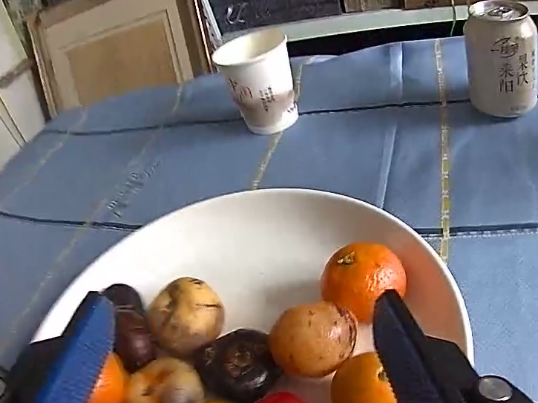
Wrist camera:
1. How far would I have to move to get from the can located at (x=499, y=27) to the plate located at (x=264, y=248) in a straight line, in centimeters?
24.8 centimeters
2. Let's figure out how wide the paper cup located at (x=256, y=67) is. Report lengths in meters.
0.059 meters
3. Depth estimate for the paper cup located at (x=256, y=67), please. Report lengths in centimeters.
39.7 centimeters
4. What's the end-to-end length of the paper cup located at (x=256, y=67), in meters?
0.102 meters
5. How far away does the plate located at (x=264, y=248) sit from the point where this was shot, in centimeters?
30.5 centimeters
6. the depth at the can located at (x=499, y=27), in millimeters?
303 millimeters
